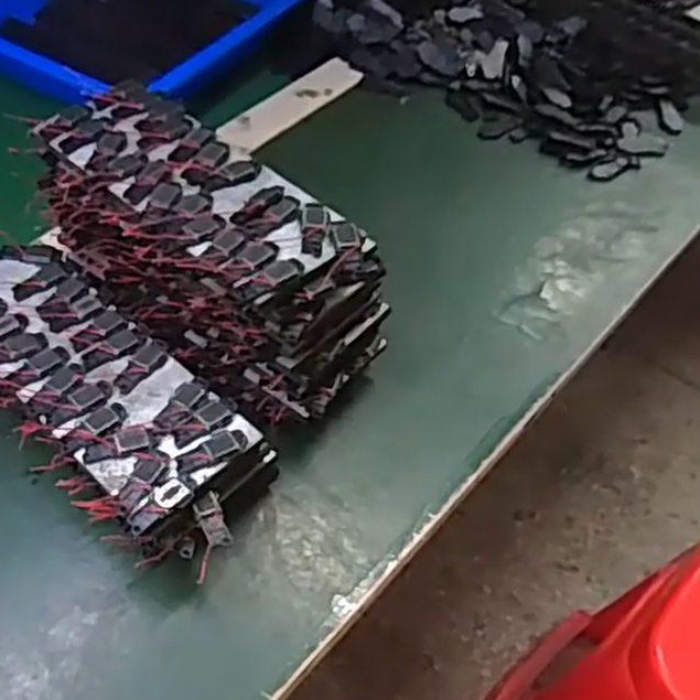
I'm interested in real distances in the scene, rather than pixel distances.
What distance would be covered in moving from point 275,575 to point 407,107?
46.5 centimetres

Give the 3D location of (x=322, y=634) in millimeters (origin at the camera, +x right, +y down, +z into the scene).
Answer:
(-15, 143, 390)

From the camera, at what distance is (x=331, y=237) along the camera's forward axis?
0.433m

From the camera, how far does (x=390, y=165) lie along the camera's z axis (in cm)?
68.6

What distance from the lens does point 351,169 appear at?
0.672m

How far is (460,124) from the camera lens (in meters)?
0.728

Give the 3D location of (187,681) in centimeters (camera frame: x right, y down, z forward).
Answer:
(-7.7, 15.9, 35.7)

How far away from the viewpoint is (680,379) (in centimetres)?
161.6

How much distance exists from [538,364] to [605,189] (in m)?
0.208

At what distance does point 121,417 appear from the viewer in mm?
396

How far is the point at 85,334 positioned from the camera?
432mm

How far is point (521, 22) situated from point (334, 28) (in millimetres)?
167

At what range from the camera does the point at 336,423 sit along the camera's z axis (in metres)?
0.483

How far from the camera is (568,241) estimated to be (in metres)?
0.633

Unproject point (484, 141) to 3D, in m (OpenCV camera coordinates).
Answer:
(0.100, -0.165, 0.717)

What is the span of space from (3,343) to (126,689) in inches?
7.81
